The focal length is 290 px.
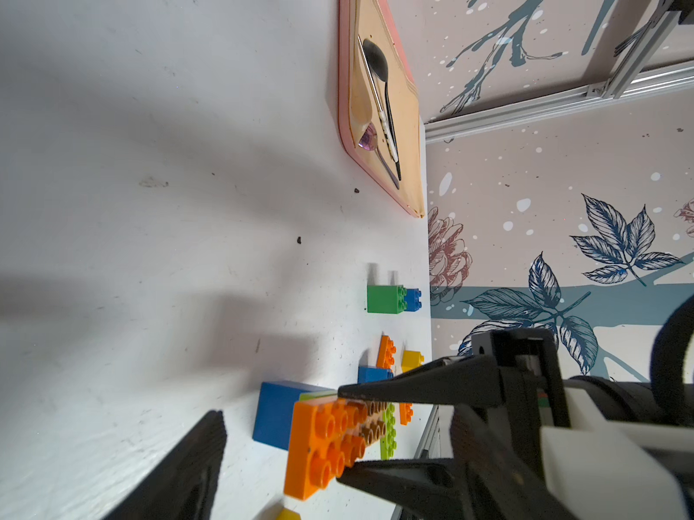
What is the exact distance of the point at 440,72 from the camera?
2.192 feet

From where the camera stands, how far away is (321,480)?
0.394 ft

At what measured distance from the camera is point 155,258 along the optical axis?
127 mm

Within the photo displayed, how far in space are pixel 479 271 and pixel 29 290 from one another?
0.864 metres

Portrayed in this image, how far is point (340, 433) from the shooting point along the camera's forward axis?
0.446 feet

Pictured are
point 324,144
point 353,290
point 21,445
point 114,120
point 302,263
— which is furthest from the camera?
point 353,290

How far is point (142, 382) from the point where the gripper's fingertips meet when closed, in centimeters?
8.7

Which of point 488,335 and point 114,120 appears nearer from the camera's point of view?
point 114,120

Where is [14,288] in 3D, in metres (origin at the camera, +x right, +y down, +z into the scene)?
(-0.104, 0.008, 0.087)

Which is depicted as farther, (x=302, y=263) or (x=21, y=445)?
(x=302, y=263)

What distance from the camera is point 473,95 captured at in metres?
0.773

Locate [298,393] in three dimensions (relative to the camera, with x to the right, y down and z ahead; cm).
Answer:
(-3.0, 7.7, 18.2)

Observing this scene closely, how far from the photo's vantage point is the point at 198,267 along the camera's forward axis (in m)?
0.147

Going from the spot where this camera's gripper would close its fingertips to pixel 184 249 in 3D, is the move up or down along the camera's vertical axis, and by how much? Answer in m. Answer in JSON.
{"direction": "up", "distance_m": 0.054}

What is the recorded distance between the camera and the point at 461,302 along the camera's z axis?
32.91 inches

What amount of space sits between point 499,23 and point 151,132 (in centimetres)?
67.4

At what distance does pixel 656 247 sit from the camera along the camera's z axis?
0.672 meters

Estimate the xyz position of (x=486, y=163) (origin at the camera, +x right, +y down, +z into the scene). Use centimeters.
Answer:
(38.0, -25.0, 81.7)

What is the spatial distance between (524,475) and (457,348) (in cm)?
83.5

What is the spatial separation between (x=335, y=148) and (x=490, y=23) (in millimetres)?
489

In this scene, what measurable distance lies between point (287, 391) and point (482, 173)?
81.6 cm

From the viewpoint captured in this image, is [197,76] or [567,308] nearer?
[197,76]

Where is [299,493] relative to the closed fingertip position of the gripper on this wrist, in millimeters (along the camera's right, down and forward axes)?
(-15, 38, 21)

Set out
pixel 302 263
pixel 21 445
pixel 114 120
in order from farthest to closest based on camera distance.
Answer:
1. pixel 302 263
2. pixel 114 120
3. pixel 21 445

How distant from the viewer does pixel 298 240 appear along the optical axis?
0.230 metres

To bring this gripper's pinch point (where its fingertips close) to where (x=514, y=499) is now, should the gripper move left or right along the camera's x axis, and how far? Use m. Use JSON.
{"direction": "right", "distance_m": 0.039}

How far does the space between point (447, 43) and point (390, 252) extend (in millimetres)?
434
